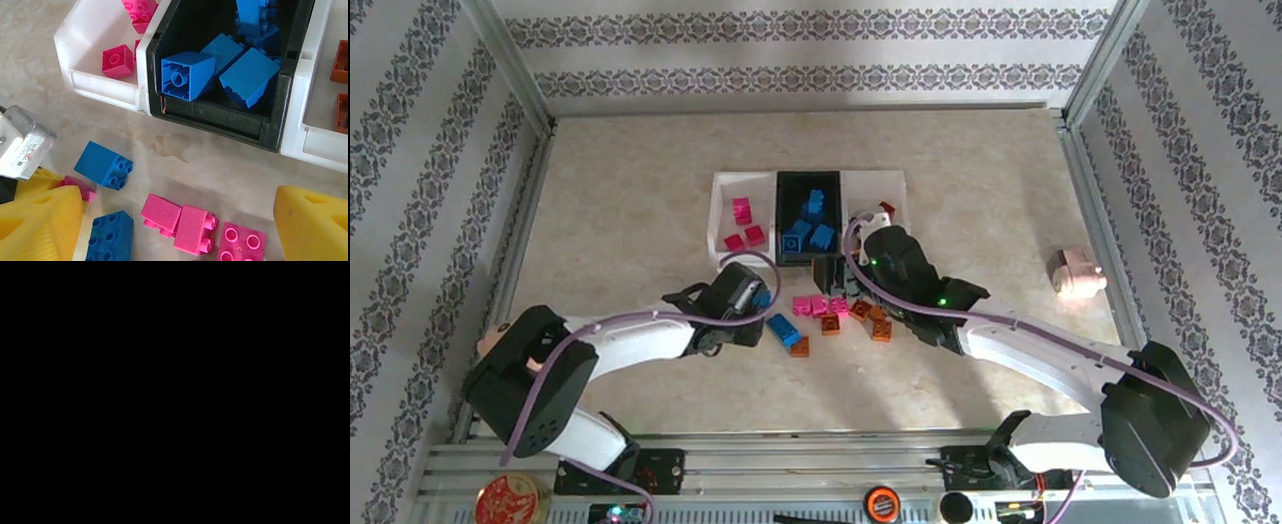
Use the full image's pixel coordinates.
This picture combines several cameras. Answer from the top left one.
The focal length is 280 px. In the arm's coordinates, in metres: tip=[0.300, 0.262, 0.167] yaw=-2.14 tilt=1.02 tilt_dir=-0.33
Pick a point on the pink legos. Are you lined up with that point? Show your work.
Pink legos: at (194, 228)
Spot straight below the gripper: (242, 229)
Error right in the image ≈ -0.033 m
Error up in the image ≈ 0.000 m
Image right, in the arm's axes = (cos(yaw), sin(yaw)) = (cos(-2.14), sin(-2.14)) = (-0.539, -0.842)
Image up, in the arm's axes = (-sin(yaw), cos(yaw)) = (0.842, -0.539)
Move = error right × image right + error up × image up = -0.033 × (-0.539, -0.842) + 0.000 × (0.842, -0.539) = (0.018, 0.028) m
New position = tip + move = (0.300, 0.262) + (0.018, 0.028) = (0.318, 0.290) m
Length of the move = √(0.018² + 0.028²) = 0.033 m
Lined up (within 0.02 m)? 0.033 ≥ 0.02, so no
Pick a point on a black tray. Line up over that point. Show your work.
Black tray: at (302, 30)
Spot straight below the gripper: (242, 229)
Error right in the image ≈ 0.067 m
Error up in the image ≈ 0.121 m
Image right, in the arm's axes = (cos(yaw), sin(yaw)) = (cos(-2.14), sin(-2.14)) = (-0.539, -0.842)
Image up, in the arm's axes = (-sin(yaw), cos(yaw)) = (0.842, -0.539)
Move = error right × image right + error up × image up = 0.067 × (-0.539, -0.842) + 0.121 × (0.842, -0.539) = (0.066, -0.122) m
New position = tip + move = (0.300, 0.262) + (0.066, -0.122) = (0.366, 0.140) m
Length of the move = √(0.066² + (-0.122)²) = 0.139 m
Lined up before the move (within 0.02 m)? 0.139 ≥ 0.02, so no
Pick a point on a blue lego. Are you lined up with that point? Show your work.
Blue lego: at (110, 236)
Spot straight below the gripper: (242, 229)
Error right in the image ≈ -0.108 m
Error up in the image ≈ -0.004 m
Image right, in the arm's axes = (cos(yaw), sin(yaw)) = (cos(-2.14), sin(-2.14)) = (-0.539, -0.842)
Image up, in the arm's axes = (-sin(yaw), cos(yaw)) = (0.842, -0.539)
Move = error right × image right + error up × image up = -0.108 × (-0.539, -0.842) + (-0.004) × (0.842, -0.539) = (0.055, 0.093) m
New position = tip + move = (0.300, 0.262) + (0.055, 0.093) = (0.355, 0.355) m
Length of the move = √(0.055² + 0.093²) = 0.108 m
Lined up (within 0.02 m)? 0.108 ≥ 0.02, so no
